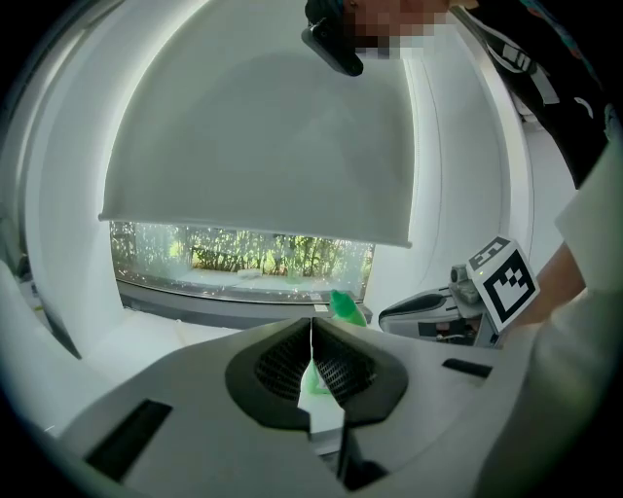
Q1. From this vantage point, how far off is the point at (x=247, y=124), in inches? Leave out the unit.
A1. 8.8

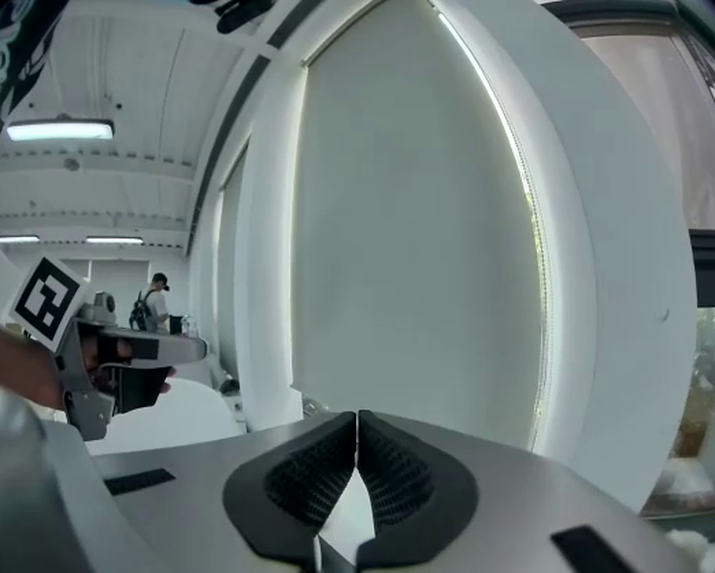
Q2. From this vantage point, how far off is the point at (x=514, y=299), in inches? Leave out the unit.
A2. 12.5

